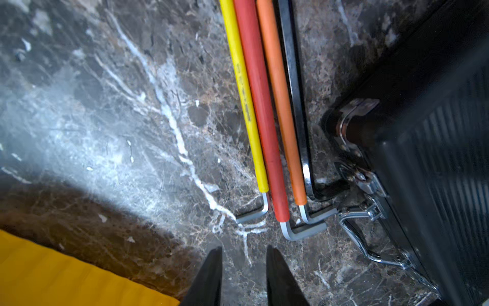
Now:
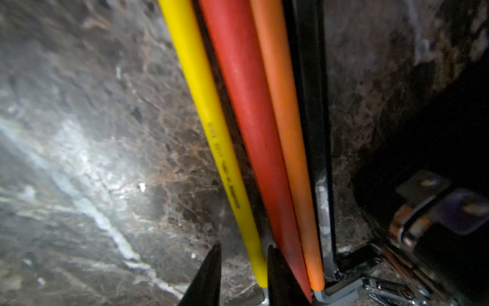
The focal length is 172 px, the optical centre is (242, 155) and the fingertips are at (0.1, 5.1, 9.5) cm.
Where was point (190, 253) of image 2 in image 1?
[217, 158]
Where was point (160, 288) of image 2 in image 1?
[195, 183]
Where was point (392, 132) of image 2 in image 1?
[344, 88]
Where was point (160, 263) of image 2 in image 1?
[198, 162]
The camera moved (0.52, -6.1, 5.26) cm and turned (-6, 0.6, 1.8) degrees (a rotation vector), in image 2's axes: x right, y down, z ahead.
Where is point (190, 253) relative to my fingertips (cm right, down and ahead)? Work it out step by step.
In image 1: (217, 158)
Lens distortion: small
Without the rotation = (217, 158) rotated by (6, -0.6, -1.8) degrees = (215, 141)
Parallax in y = 141 - 253 = -112 px
Pixels from centre = 141 - 155 = -14 px
Depth = (focal length * move down - pixels from centre * move ahead) / parallax = (172 * (-6.1) - (-14) * 5.26) / (-112) = (-1049.2 - (-73.64)) / (-112) = -975.56 / (-112) = 8.7 cm
Right of the camera ≈ -2.6 cm
Down from the camera ≈ 4.6 cm
From the fingertips = (right, down, depth) - fingertips = (-2.6, 4.6, 8.7) - (0.1, 5.1, 9.5) = (-2.7, -0.5, -0.8) cm
If I closed now, would that point be between the fingertips? maybe
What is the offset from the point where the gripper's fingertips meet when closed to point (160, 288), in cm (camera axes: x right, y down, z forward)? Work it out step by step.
In image 1: (195, 183)
Lens distortion: small
Without the rotation = (195, 183) rotated by (6, -0.6, -1.8) degrees = (194, 166)
Parallax in y = 166 - 288 = -122 px
Pixels from centre = 166 - 155 = 11 px
Depth = (focal length * move down - pixels from centre * move ahead) / parallax = (172 * (-6.1) - 11 * 5.26) / (-122) = (-1049.2 - 57.86) / (-122) = -1107.06 / (-122) = 9.1 cm
Right of the camera ≈ -4.3 cm
Down from the camera ≈ 6.6 cm
From the fingertips = (right, down, depth) - fingertips = (-4.3, 6.6, 9.1) - (0.1, 5.1, 9.5) = (-4.4, 1.5, -0.4) cm
If I closed now, would that point be between the fingertips? maybe
